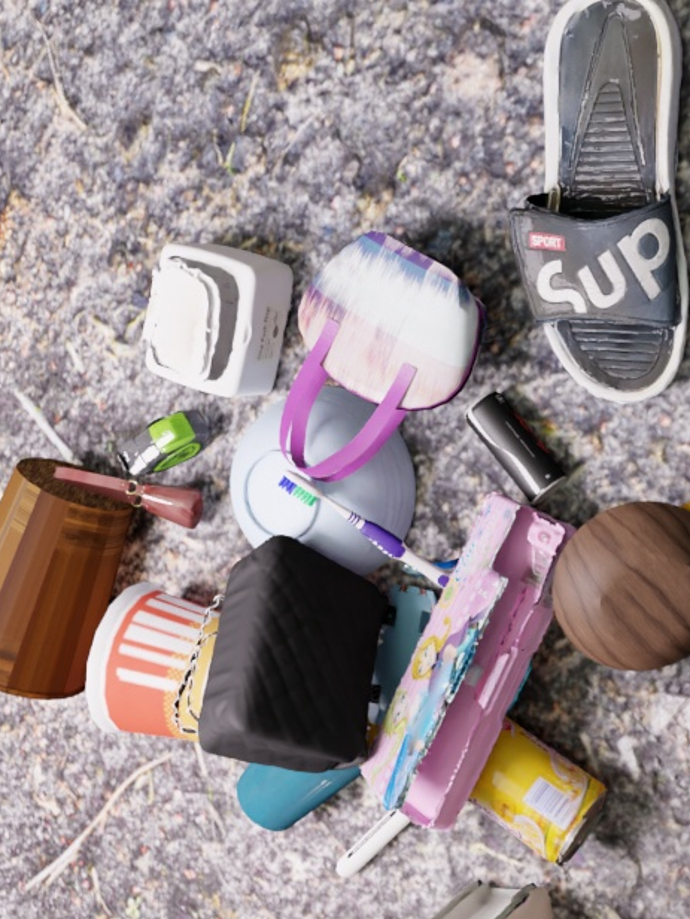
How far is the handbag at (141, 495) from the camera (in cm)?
109.7
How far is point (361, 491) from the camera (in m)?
0.987
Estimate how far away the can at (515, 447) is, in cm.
95.6
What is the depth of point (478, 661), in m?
0.908
